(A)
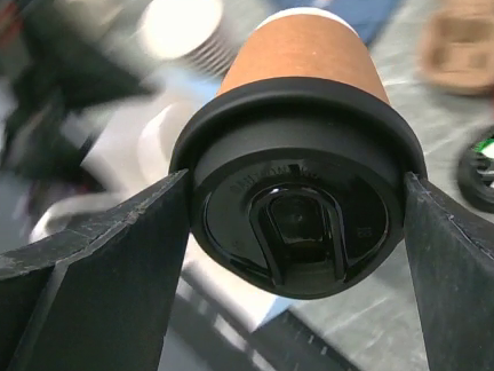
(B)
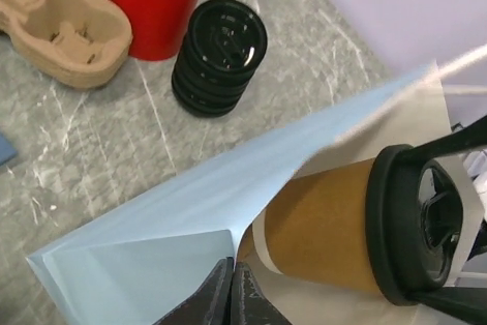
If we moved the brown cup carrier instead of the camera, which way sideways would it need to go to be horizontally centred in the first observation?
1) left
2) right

1

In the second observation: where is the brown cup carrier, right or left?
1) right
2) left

2

